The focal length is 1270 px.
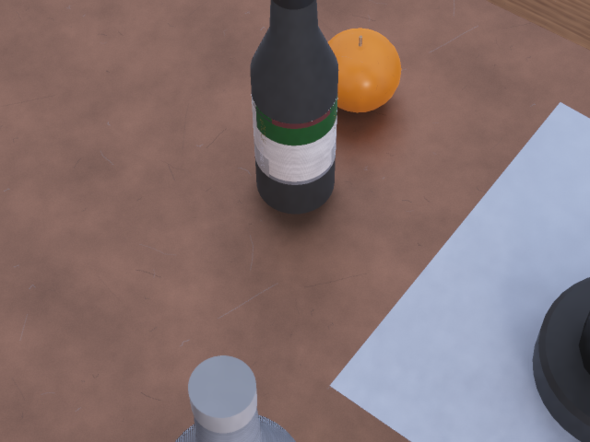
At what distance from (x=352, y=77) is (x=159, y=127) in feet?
0.524

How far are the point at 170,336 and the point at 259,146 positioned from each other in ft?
0.493

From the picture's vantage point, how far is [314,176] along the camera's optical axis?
92.5 centimetres

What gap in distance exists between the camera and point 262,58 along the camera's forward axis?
839mm

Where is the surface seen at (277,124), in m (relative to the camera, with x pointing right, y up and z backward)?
(-0.012, 0.066, -0.869)

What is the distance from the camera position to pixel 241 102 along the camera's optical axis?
1018mm

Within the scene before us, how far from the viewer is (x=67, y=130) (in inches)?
39.55

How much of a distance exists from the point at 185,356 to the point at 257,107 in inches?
7.24

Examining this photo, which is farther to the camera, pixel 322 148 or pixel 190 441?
pixel 322 148

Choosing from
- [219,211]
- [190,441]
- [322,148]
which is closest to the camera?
[190,441]

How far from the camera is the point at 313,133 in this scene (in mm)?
879

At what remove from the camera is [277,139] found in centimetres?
88.4

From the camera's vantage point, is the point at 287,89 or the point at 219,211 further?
the point at 219,211

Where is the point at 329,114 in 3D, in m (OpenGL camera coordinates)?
(0.024, 0.073, -0.875)

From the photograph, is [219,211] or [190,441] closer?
[190,441]

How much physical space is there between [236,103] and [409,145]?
143 mm

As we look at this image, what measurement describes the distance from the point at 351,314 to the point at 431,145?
16.3 centimetres

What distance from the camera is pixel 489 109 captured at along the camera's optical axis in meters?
1.013

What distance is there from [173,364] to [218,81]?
0.254 m

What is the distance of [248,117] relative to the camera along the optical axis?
1.010 meters

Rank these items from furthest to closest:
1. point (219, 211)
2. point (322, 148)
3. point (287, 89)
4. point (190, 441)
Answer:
point (219, 211) → point (322, 148) → point (287, 89) → point (190, 441)

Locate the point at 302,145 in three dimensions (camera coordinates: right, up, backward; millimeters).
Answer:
(5, 52, -887)

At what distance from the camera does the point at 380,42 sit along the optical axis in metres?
0.976
